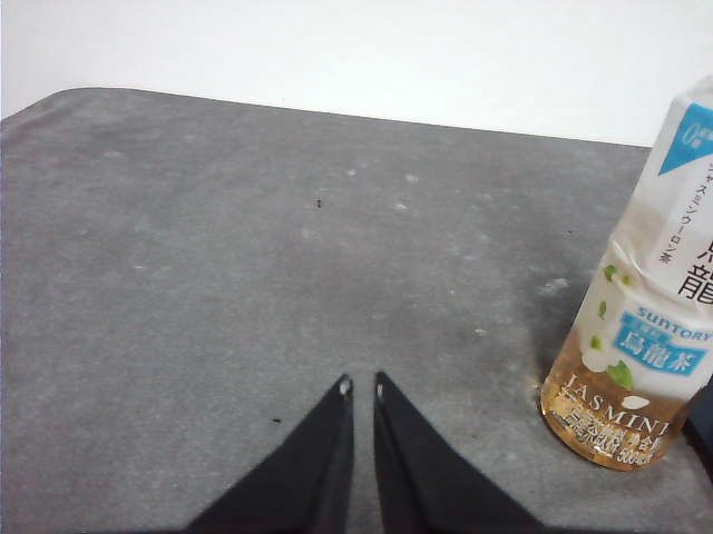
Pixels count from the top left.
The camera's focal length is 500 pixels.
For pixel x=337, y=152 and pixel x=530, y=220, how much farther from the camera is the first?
It's 4 inches farther away.
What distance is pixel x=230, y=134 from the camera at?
Approximately 23 inches.
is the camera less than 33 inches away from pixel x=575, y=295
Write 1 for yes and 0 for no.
1
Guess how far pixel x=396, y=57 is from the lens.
Around 26 inches.
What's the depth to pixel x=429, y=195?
Looks like 20 inches.
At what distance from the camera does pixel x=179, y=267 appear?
14 inches from the camera.
